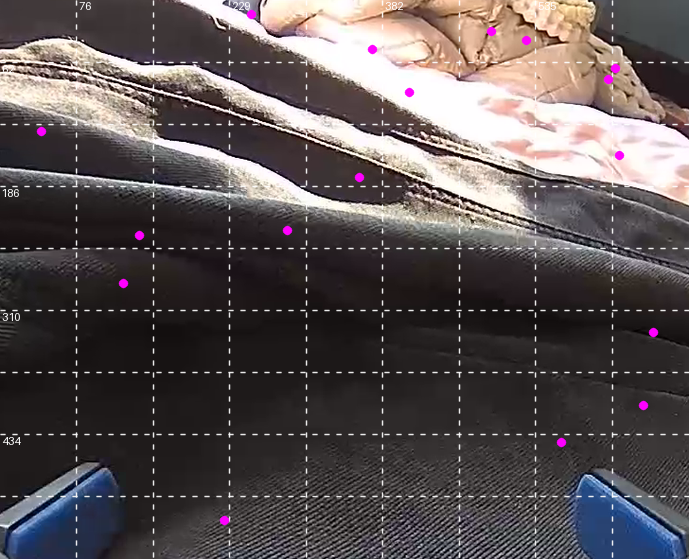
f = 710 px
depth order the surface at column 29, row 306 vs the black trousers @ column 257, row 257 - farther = the black trousers @ column 257, row 257
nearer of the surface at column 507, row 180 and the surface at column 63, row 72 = the surface at column 63, row 72
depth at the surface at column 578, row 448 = 21.0 centimeters
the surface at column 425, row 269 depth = 21.7 centimeters
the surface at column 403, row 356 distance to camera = 22.3 centimeters
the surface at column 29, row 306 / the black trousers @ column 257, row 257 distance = 6.5 centimeters
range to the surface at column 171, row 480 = 16.7 centimeters
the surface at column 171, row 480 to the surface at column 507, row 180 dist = 27.3 centimeters
